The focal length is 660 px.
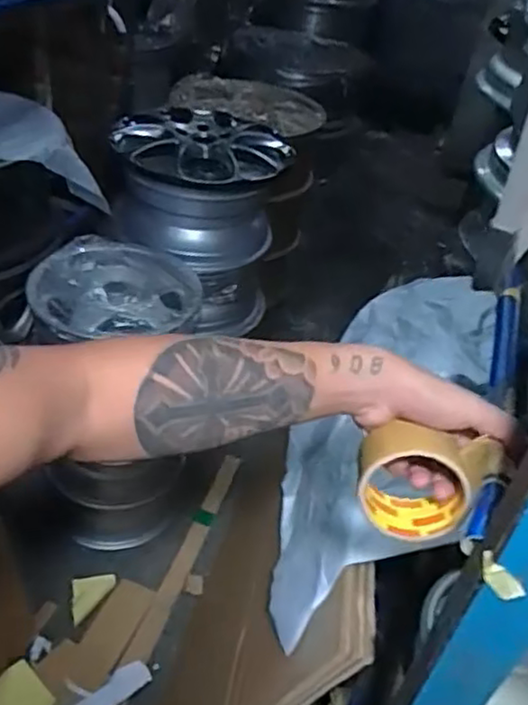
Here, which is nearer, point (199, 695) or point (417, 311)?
point (417, 311)

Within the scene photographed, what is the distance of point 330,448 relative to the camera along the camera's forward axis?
107.7 centimetres

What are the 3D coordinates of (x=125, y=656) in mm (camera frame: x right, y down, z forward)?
(-338, 738, 1612)

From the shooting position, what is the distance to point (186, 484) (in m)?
2.185

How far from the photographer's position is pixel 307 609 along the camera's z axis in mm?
888

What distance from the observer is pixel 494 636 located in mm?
437

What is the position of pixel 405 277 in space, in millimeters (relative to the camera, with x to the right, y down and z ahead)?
(296, -159, 1390)

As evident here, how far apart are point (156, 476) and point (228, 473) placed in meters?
0.329

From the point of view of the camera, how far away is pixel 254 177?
175.3 cm

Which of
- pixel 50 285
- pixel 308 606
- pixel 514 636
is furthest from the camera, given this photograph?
pixel 50 285

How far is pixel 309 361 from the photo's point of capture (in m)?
0.490

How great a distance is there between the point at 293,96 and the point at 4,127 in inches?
45.72

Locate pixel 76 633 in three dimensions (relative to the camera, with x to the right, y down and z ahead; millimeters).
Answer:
(-475, 706, 1666)

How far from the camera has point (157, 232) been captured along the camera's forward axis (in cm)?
173.4

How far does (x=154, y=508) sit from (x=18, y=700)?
61.6 cm

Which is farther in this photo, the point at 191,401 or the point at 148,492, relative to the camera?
the point at 148,492

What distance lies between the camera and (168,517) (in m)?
2.033

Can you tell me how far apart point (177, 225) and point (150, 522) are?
2.858 feet

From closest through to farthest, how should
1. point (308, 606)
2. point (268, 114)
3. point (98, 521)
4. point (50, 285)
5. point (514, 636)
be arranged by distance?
1. point (514, 636)
2. point (308, 606)
3. point (50, 285)
4. point (98, 521)
5. point (268, 114)

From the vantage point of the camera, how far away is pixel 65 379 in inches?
15.81

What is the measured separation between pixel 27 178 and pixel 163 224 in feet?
1.261

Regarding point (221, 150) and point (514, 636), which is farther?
point (221, 150)

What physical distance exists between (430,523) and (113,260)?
1.327 m
